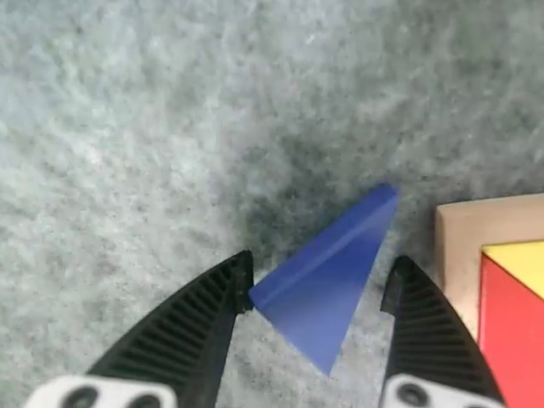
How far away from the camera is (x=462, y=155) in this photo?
10.6 centimetres

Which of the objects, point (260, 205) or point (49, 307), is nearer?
point (260, 205)

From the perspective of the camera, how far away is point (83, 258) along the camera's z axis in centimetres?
13.8

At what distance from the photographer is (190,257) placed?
13.1 cm

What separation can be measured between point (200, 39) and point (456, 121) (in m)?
0.072

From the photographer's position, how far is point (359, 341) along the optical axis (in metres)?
0.135

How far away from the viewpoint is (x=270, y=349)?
0.142 metres

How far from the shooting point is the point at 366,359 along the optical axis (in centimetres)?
13.8

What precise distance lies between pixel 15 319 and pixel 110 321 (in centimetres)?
4.1

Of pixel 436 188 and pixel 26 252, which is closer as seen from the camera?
pixel 436 188

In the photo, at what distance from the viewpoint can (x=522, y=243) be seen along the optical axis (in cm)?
10.0

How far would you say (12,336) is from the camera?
0.158 metres

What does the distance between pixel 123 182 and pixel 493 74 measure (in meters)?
0.109

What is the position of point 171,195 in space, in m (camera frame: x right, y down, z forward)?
(-0.031, -0.001, 0.123)

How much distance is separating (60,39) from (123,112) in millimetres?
25

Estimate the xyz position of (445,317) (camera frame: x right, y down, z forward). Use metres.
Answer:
(0.043, 0.028, 0.093)

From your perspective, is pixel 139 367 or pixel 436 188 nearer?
pixel 139 367
